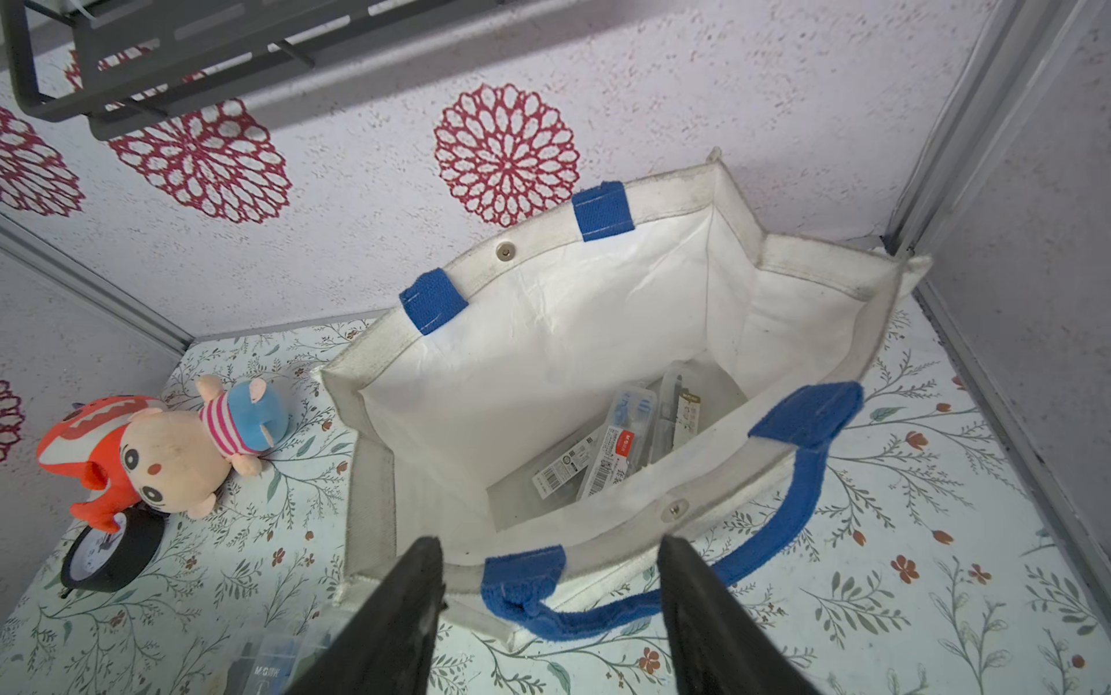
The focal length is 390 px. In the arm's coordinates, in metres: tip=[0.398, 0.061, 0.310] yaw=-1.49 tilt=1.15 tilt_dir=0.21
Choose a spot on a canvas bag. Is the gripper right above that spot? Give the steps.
Canvas bag: at (540, 337)
Going straight down, the gripper lands at: (652, 640)
Error right in the picture ≈ -0.060 m
Error up in the picture ≈ 0.204 m
Picture right, in the arm's axes = (cos(yaw), sin(yaw)) = (cos(-1.49), sin(-1.49)) = (0.081, -0.997)
Picture up, in the arm's axes = (-sin(yaw), cos(yaw)) = (0.997, 0.081)
Move = error right · picture right + error up · picture up = -0.060 · (0.081, -0.997) + 0.204 · (0.997, 0.081) = (0.199, 0.076) m
Target = tip + move = (0.398, 0.061) + (0.199, 0.076) = (0.597, 0.137) m
Length of the move = √(0.199² + 0.076²) = 0.213 m
Lined up (within 0.02 m)? 0.213 ≥ 0.02, so no
